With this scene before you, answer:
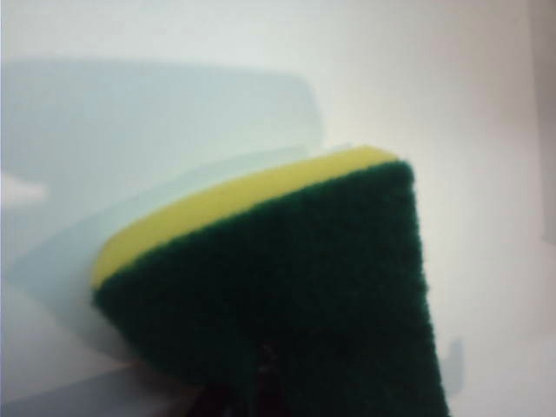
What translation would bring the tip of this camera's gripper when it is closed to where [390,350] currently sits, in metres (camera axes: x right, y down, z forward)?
(0.035, -0.003, 0.002)

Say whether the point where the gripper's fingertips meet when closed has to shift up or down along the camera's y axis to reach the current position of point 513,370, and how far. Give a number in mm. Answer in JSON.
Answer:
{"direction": "down", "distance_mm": 23}

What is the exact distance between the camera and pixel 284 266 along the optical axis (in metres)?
0.08

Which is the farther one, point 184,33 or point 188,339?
point 184,33

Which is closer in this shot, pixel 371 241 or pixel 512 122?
pixel 371 241

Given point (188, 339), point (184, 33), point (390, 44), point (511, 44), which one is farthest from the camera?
point (511, 44)

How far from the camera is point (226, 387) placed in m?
0.08

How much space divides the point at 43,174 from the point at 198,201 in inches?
1.30

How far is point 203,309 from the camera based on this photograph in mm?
76

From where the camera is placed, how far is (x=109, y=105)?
90mm

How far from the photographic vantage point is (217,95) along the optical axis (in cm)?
10.0

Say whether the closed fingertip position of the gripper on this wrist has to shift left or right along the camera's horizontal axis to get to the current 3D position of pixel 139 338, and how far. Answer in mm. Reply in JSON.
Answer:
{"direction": "left", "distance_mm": 18}

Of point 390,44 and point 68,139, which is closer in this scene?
point 68,139

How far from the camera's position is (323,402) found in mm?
90

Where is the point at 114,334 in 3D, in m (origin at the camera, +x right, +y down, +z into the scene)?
(-0.040, 0.029, 0.092)

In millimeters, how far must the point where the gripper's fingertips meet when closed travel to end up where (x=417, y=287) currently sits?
47

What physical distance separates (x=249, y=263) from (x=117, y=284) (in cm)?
2.4

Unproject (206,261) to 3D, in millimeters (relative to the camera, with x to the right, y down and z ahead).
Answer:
(-15, 10, 76)

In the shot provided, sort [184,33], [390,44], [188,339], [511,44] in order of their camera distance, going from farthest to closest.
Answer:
[511,44], [390,44], [184,33], [188,339]

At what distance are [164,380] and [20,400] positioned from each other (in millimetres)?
30

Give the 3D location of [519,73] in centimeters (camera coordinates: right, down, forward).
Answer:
(8.7, -5.1, 14.7)

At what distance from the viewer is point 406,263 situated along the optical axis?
0.324 feet

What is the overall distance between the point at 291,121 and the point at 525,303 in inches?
4.61

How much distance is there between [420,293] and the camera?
0.340ft

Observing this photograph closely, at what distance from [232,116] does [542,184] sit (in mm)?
126

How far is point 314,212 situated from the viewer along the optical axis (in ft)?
0.28
